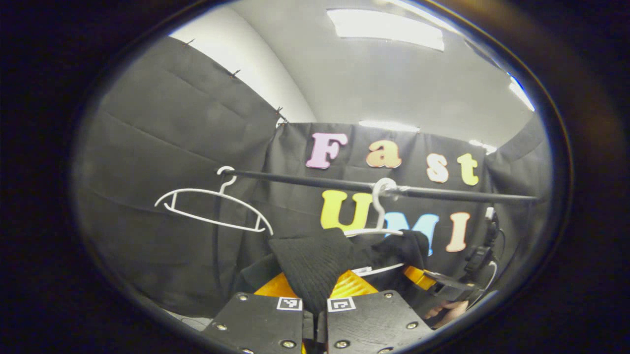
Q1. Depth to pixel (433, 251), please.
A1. Roughly 21.1 inches

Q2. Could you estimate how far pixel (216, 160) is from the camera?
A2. Roughly 31.8 inches

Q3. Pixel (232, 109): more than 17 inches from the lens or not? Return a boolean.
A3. True

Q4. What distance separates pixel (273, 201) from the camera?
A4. Roughly 39.4 inches

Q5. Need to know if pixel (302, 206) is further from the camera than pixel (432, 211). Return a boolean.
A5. True

